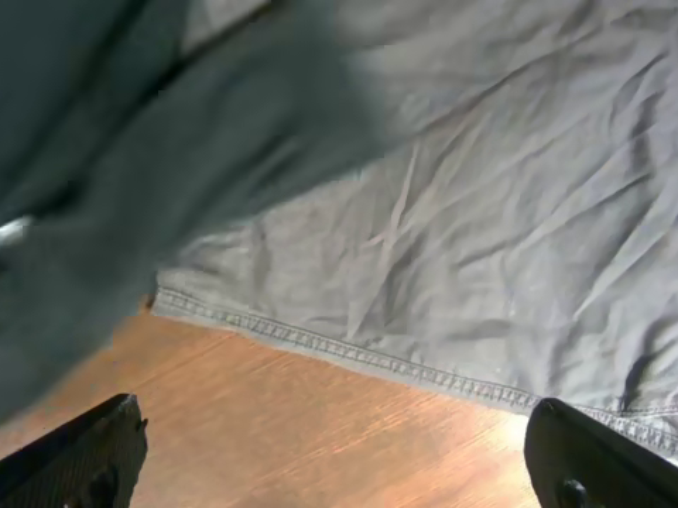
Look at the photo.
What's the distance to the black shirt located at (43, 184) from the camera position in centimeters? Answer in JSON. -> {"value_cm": 30.0}
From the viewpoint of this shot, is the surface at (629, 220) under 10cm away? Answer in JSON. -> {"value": false}
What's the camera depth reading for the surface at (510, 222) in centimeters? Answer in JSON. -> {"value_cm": 29.8}
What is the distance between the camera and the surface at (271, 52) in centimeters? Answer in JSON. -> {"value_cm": 28.3}
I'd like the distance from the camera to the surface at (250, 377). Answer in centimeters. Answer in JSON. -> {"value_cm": 31.9}
